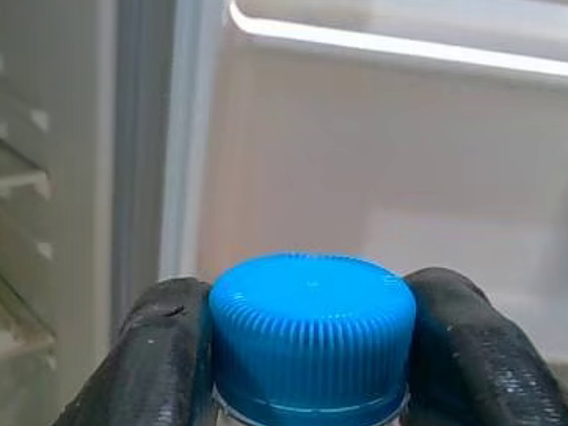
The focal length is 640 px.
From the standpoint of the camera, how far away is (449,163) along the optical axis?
0.471m

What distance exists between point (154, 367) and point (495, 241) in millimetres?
471

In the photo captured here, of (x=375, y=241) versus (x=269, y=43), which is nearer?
(x=269, y=43)

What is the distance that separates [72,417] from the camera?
0.207 feet

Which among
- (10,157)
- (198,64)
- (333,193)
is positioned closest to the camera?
(198,64)

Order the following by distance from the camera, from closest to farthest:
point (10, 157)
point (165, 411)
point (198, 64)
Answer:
point (165, 411) < point (198, 64) < point (10, 157)

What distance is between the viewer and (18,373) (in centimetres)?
63.5

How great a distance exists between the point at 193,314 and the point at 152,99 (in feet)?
1.277

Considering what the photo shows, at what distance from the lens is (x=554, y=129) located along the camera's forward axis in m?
0.460

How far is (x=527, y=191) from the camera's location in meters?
0.486

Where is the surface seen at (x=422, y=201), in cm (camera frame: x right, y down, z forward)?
(10.5, -0.8, 48.4)

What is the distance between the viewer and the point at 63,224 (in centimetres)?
57.6

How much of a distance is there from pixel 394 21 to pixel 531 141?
0.457 ft

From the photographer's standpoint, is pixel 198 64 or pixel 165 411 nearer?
pixel 165 411

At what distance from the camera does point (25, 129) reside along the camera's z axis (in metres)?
0.586

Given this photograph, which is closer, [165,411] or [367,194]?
[165,411]

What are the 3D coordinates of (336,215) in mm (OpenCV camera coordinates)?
(39, 2, 485)

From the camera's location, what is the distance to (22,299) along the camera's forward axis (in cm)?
68.3

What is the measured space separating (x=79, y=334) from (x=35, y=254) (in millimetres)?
97

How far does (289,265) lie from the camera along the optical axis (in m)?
0.098

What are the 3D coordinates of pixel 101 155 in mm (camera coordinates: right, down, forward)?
(-148, -46, 507)

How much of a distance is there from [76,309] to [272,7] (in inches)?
13.98

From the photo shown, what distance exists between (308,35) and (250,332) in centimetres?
30.9
